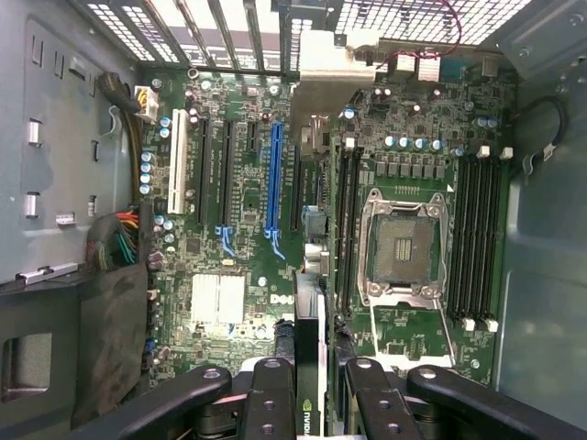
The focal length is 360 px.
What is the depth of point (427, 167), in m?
0.311
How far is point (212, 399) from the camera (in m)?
0.090
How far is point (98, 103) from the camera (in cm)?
25.0
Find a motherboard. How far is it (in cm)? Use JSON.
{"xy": [231, 188], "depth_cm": 31.1}
